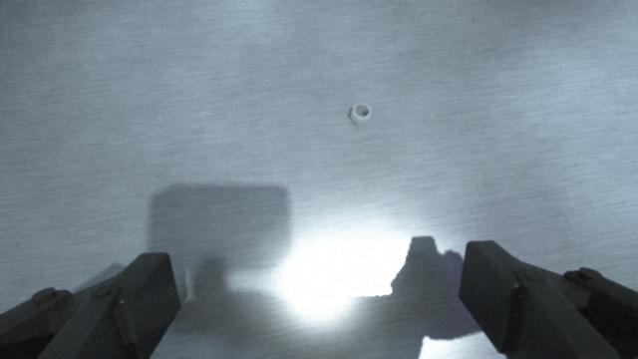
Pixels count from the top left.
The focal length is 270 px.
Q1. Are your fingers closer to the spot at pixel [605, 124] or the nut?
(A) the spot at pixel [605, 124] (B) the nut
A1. (B) the nut

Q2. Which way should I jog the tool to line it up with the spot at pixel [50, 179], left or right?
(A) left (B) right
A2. (A) left

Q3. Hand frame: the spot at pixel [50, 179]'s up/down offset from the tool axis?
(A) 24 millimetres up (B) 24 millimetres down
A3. (A) 24 millimetres up

